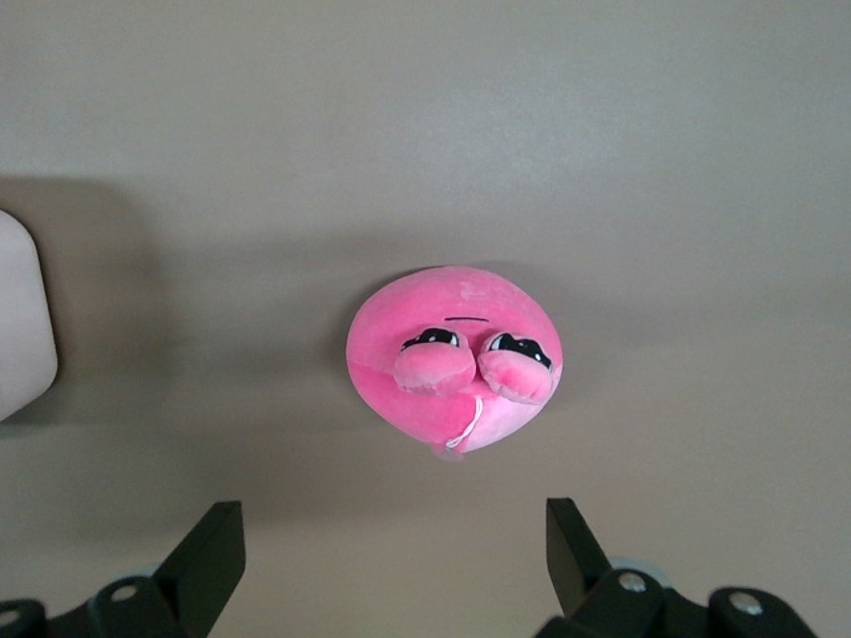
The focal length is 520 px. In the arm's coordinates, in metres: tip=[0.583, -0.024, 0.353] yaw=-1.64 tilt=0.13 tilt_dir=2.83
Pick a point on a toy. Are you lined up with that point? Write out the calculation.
Toy: pixel (452, 354)
Going straight down, the gripper lands at: (417, 347)
Error right in the image ~ 0.023 m
Error up in the image ~ -0.002 m
Image right, in the arm's axes = (cos(yaw), sin(yaw)) = (cos(-1.64), sin(-1.64)) = (-0.069, -0.998)
Image up, in the arm's axes = (-sin(yaw), cos(yaw)) = (0.998, -0.069)
Move = error right * image right + error up * image up = 0.023 * (-0.069, -0.998) + (-0.002) * (0.998, -0.069) = (-0.004, -0.023) m
Goal = tip + move = (0.583, -0.024) + (-0.004, -0.023) = (0.579, -0.047) m
Length of the move = sqrt((-0.004)**2 + (-0.023)**2) = 0.023 m
Lined up (within 0.02 m)? 0.023 >= 0.02, so no
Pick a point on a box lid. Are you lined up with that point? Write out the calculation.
Box lid: pixel (20, 319)
Going straight down, the gripper lands at: (417, 347)
Error right in the image ~ -0.351 m
Error up in the image ~ -0.003 m
Image right, in the arm's axes = (cos(yaw), sin(yaw)) = (cos(-1.64), sin(-1.64)) = (-0.069, -0.998)
Image up, in the arm's axes = (-sin(yaw), cos(yaw)) = (0.998, -0.069)
Move = error right * image right + error up * image up = -0.351 * (-0.069, -0.998) + (-0.003) * (0.998, -0.069) = (0.021, 0.351) m
Goal = tip + move = (0.583, -0.024) + (0.021, 0.351) = (0.604, 0.327) m
Length of the move = sqrt(0.021**2 + 0.351**2) = 0.352 m
Lined up (within 0.02 m)? 0.352 >= 0.02, so no
